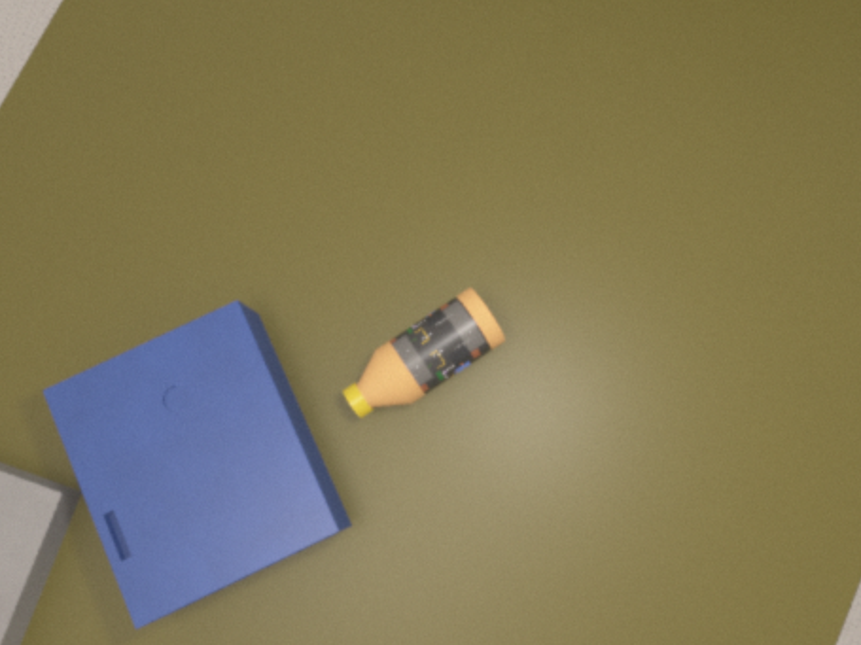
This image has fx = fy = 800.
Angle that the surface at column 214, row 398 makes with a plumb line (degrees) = 90
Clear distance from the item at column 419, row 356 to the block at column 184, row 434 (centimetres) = 4.7
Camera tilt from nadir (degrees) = 11
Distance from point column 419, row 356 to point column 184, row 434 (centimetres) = 21.1
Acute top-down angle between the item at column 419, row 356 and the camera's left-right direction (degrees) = 33
